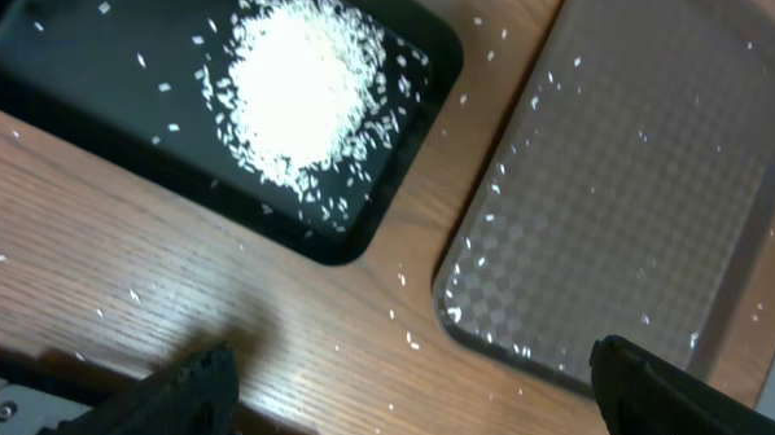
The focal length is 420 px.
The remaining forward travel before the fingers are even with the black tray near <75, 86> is 7.9 inches.
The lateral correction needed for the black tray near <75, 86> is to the left.
